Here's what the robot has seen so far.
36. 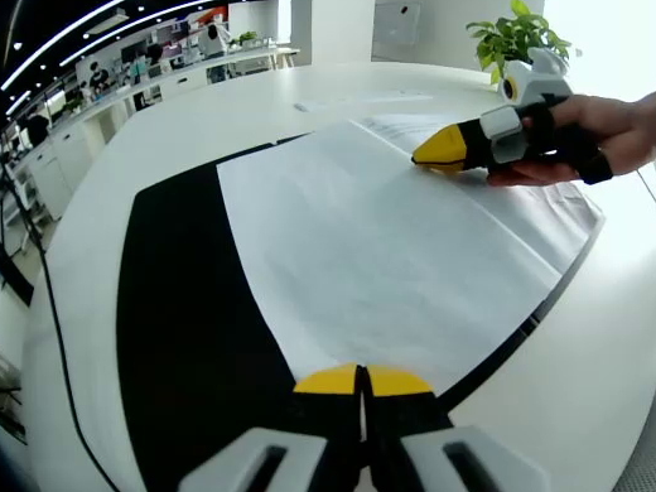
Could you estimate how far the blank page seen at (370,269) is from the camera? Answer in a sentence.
Looking through the camera, the blank page seen at (370,269) is about 16.3 centimetres away.
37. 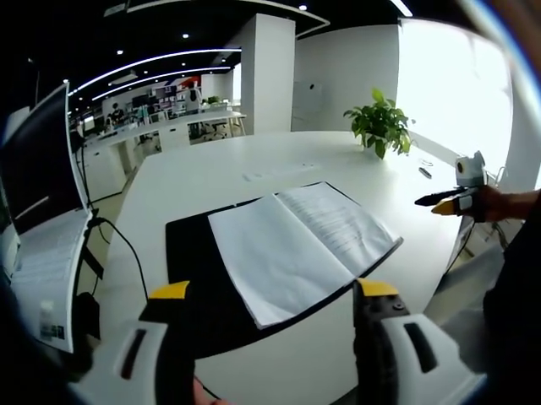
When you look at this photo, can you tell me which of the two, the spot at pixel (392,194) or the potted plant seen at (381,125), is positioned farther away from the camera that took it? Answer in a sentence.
Between the spot at pixel (392,194) and the potted plant seen at (381,125), the more distant from the lens is the potted plant seen at (381,125).
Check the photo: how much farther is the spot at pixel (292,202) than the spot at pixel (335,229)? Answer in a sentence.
Behind the spot at pixel (335,229), at a greater camera distance, sits the spot at pixel (292,202), by 8.2 centimetres.
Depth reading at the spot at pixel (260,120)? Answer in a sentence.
In this image, the depth of the spot at pixel (260,120) is roughly 273.7 centimetres.
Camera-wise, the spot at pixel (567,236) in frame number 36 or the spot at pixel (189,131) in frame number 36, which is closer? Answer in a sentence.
Of the two, the spot at pixel (567,236) in frame number 36 and the spot at pixel (189,131) in frame number 36, the one nearest the camera is the spot at pixel (567,236) in frame number 36.
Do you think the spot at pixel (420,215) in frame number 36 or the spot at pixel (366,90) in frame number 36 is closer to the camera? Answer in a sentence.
In the depth comparison of the spot at pixel (420,215) in frame number 36 and the spot at pixel (366,90) in frame number 36, the closer one is the spot at pixel (420,215) in frame number 36.
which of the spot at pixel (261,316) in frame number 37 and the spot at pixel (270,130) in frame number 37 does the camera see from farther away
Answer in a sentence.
Of the spot at pixel (261,316) in frame number 37 and the spot at pixel (270,130) in frame number 37, the one with the larger depth is the spot at pixel (270,130) in frame number 37.
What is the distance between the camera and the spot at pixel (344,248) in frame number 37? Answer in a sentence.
The estimated depth of the spot at pixel (344,248) in frame number 37 from the camera is 32.3 centimetres.
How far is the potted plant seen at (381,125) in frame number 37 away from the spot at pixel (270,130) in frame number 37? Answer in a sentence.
From the potted plant seen at (381,125) in frame number 37 to the spot at pixel (270,130) in frame number 37 it is 247.2 centimetres.
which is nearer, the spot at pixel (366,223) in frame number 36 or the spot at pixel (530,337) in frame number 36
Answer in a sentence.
When the spot at pixel (366,223) in frame number 36 and the spot at pixel (530,337) in frame number 36 are compared by distance to the camera, the closer is the spot at pixel (530,337) in frame number 36.
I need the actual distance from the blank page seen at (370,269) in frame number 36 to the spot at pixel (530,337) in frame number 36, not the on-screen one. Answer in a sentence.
The real-world distance between the blank page seen at (370,269) in frame number 36 and the spot at pixel (530,337) in frame number 36 is approximately 11.3 centimetres.
